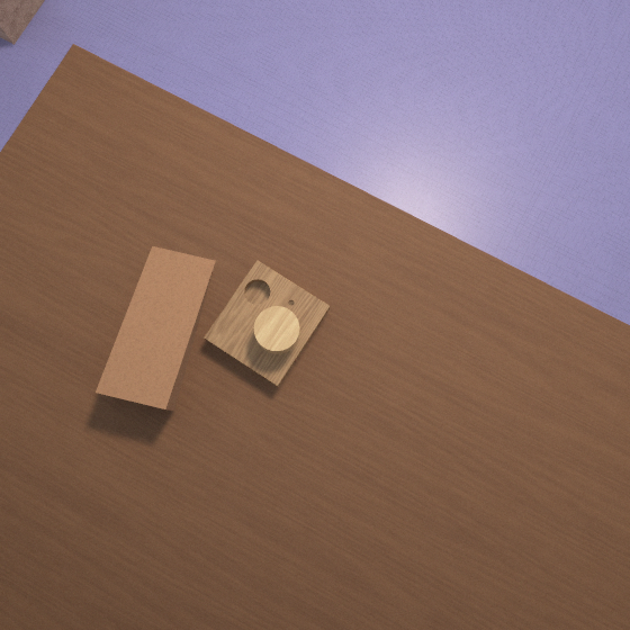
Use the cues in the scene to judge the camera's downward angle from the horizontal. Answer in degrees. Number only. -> 79
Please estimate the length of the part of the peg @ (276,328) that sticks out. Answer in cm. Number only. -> 2.4
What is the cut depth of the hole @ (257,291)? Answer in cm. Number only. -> 1.0
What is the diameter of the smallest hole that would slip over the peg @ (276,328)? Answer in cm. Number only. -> 4.6
